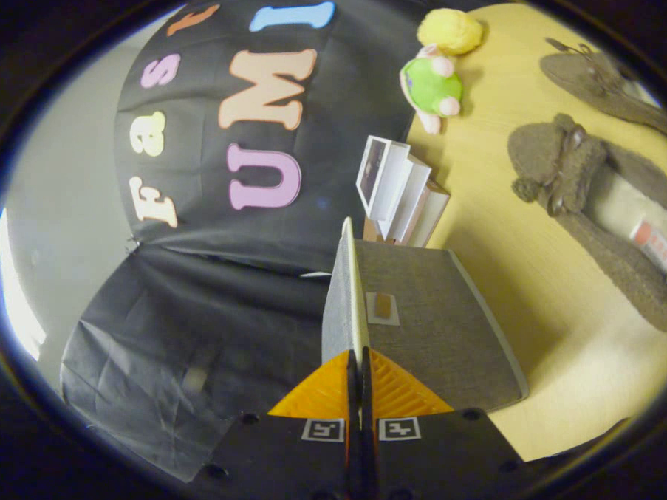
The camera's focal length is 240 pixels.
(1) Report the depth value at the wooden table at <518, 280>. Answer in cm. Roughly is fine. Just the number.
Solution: 21
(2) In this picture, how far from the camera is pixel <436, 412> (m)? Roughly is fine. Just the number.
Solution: 0.07
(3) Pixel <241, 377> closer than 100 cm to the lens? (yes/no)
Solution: yes
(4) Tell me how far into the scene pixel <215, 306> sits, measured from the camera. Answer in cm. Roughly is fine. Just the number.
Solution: 91
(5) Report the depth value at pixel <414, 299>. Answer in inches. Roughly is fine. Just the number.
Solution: 9
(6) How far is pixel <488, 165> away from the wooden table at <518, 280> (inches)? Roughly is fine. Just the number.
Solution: 8
